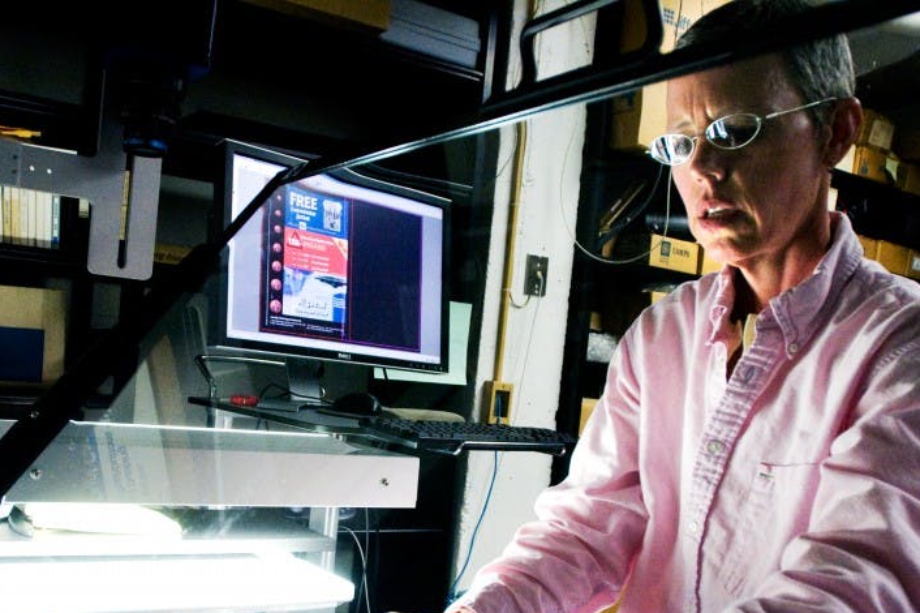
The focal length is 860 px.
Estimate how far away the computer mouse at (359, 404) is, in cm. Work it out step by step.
Edges: (331, 404), (380, 404)
True size ≈ 7.0 cm
Apparent size = 380 - 331 = 49 px
Depth = focal length * true size / apparent size = 860 * 7.0 / 49 = 122.9 cm
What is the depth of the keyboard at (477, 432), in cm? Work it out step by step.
Edges: (362, 428), (567, 447)
True size ≈ 25.4 cm
Apparent size = sqrt((567 - 362)^2 + (447 - 428)^2) = 206 px
Depth = focal length * true size / apparent size = 860 * 25.4 / 206 = 106.0 cm
